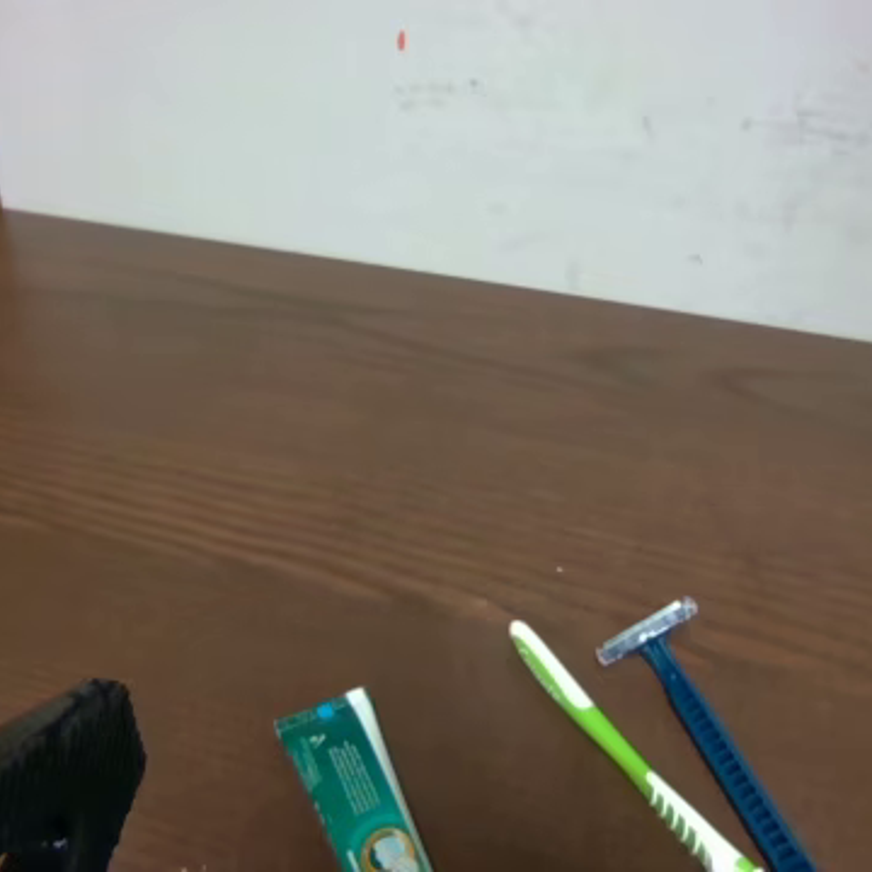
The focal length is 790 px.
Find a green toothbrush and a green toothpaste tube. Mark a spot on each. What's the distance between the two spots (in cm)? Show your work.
Green toothbrush: pixel (693, 832), depth ~ 24.6 cm
Green toothpaste tube: pixel (333, 739), depth ~ 26.4 cm
Offset in the image plane ~ 11.9 cm
Depth offset = 26.4 - 24.6 = 1.8 cm
Straight-line distance = sqrt(offset in the image plane**2 + depth offset**2) = sqrt(11.9**2 + 1.8**2) = 12.0 cm
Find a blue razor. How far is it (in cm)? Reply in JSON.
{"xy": [677, 686], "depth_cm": 30.0}
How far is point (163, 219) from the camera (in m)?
0.647
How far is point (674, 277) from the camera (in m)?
0.591
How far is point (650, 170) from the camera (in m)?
0.552
